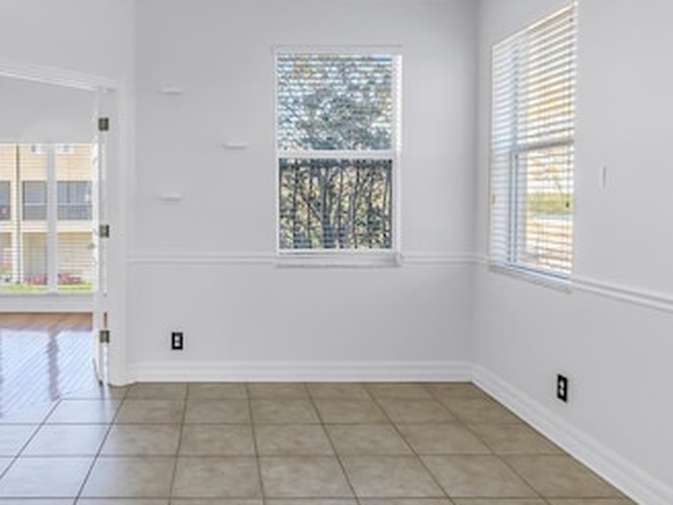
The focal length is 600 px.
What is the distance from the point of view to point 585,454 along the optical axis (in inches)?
132

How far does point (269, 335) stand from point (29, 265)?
12.6 feet

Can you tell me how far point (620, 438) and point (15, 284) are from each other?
6099mm

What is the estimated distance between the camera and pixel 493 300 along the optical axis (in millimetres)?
4280

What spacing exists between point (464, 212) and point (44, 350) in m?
3.66

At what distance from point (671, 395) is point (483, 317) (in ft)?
5.57

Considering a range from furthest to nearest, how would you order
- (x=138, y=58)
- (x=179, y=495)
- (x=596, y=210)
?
(x=138, y=58), (x=596, y=210), (x=179, y=495)

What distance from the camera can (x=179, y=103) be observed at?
4.05m

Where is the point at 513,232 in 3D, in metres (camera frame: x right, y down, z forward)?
(1.08, -0.14, 4.07)

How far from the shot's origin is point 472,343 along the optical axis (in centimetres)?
461

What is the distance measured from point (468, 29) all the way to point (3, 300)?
18.4 feet

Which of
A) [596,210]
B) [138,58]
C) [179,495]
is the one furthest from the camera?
[138,58]

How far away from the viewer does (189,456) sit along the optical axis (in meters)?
3.06

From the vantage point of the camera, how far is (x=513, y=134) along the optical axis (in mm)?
4008

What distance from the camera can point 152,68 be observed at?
3.99m

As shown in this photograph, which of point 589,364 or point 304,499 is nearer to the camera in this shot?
point 304,499

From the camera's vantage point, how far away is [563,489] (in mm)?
3059

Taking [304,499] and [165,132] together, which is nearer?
[304,499]

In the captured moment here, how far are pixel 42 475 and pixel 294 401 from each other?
170 cm

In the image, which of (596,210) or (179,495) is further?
(596,210)

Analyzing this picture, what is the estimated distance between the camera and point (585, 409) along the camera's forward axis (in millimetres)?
3352

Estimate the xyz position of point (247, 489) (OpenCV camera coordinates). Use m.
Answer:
(-0.43, 1.08, 2.78)

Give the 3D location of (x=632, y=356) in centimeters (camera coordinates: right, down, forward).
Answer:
(127, 45, 299)
